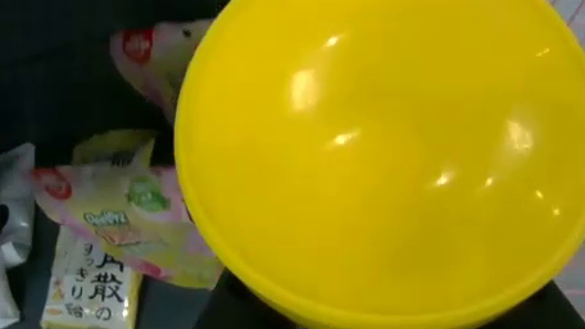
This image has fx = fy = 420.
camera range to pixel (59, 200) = 15 inches
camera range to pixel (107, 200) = 14 inches
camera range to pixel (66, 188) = 15 inches
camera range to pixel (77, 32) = 17 inches
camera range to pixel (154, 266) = 17 inches
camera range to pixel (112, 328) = 19 inches
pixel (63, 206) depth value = 15 inches
